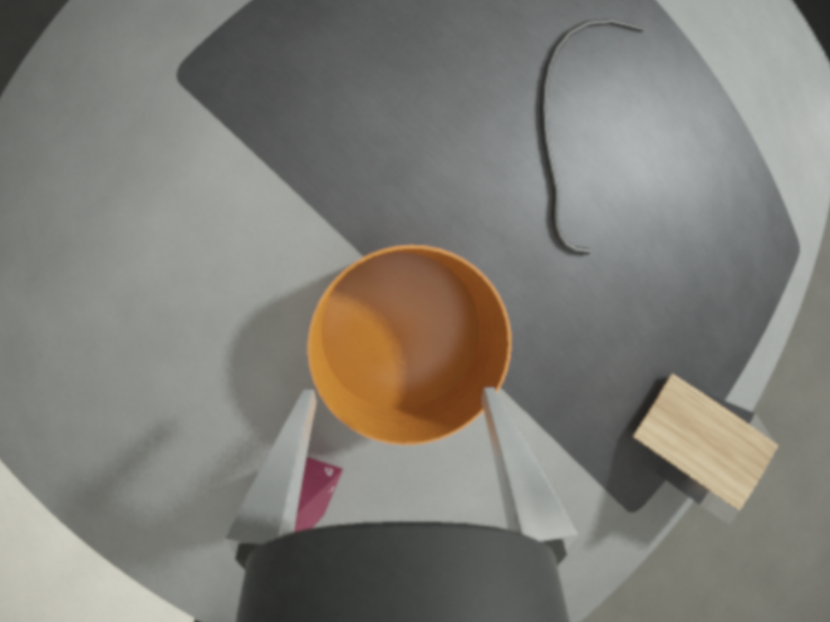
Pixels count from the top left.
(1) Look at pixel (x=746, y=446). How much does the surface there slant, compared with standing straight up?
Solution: 43 deg.
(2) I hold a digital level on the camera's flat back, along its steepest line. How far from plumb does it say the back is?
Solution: 79 deg.
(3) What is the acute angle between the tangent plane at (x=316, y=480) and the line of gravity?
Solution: 0 deg.
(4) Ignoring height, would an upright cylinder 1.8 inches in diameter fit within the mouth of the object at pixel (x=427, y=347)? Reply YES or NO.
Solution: YES.
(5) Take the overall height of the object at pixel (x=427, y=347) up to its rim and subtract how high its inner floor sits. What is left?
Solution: 1.9 inches.
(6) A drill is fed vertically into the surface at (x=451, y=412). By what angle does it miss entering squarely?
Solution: 89 deg.
